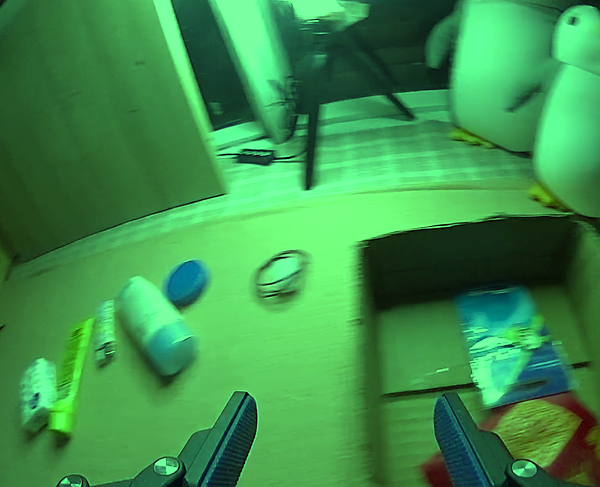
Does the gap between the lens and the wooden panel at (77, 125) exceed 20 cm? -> yes
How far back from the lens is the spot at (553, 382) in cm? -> 14.9 cm
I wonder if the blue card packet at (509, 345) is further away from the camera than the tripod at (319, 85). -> no
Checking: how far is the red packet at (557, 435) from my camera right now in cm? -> 11.6 cm
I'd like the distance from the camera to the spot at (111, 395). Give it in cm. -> 28.7 cm
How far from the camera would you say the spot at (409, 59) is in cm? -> 43.7 cm
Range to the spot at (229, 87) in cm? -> 49.2 cm
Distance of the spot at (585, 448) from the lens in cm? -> 10.5 cm
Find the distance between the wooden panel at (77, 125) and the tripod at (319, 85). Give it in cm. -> 34.0 cm
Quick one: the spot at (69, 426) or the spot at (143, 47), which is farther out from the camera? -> the spot at (143, 47)
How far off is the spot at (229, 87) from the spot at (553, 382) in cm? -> 53.2 cm
